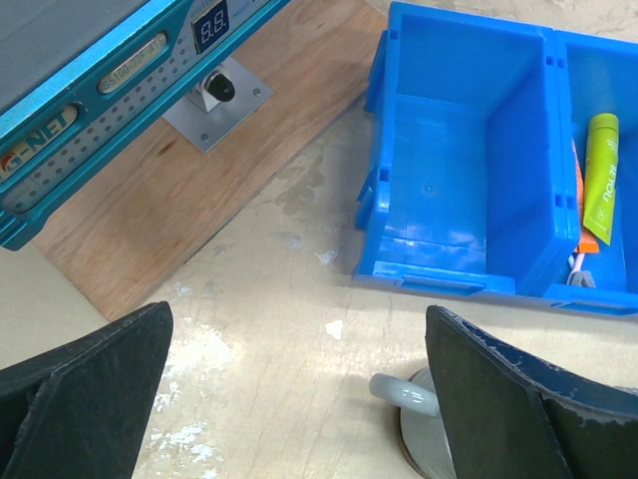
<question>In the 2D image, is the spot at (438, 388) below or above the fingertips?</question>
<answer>In the 2D image, the spot at (438, 388) is below the fingertips.</answer>
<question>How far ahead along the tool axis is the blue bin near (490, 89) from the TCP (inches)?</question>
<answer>Looks like 13.3 inches.</answer>
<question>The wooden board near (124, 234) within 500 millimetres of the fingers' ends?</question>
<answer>yes</answer>
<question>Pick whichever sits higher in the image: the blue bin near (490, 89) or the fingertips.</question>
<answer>The blue bin near (490, 89) is higher in the image.</answer>
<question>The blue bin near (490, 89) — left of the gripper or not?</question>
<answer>no</answer>
